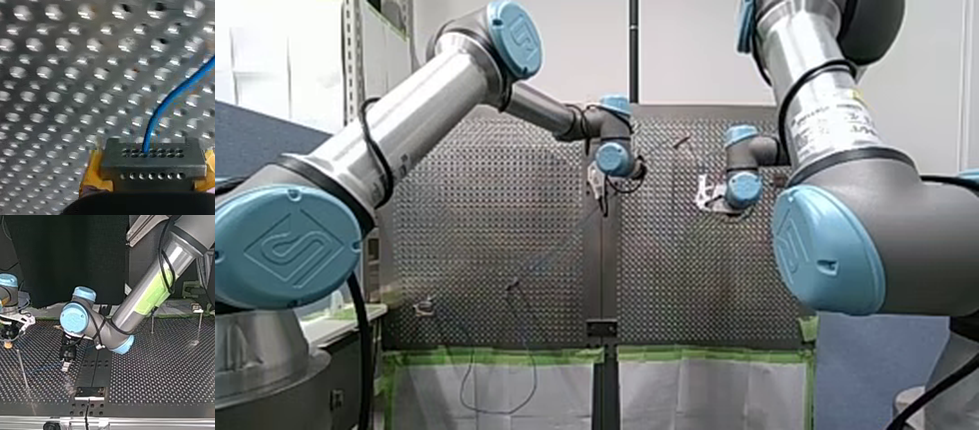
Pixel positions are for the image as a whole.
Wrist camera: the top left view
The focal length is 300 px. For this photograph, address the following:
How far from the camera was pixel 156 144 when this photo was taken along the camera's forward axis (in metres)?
0.123

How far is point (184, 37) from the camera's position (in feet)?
0.555

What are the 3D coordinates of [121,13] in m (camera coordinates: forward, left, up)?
(0.171, -0.008, 0.053)

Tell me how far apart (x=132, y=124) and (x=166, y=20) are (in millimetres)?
83

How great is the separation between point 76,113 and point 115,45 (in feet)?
0.218

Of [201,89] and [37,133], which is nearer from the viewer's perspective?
[201,89]

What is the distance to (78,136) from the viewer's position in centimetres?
24.1

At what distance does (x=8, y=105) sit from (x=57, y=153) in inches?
2.22

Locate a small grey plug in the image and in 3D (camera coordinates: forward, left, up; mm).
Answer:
(152,157), at (116, -18, -20)

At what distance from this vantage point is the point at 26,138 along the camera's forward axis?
0.849 feet

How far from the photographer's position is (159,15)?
0.166 metres

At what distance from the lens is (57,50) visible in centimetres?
19.8

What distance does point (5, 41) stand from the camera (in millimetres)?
203

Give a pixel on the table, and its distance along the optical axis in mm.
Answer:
(11,91), 229 mm

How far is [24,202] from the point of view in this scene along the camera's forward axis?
1.054 ft

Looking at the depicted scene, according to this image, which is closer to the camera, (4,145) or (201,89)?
(201,89)

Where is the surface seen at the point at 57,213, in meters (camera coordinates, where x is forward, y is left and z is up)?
(0.322, 0.052, -0.113)

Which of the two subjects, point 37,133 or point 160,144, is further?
point 37,133
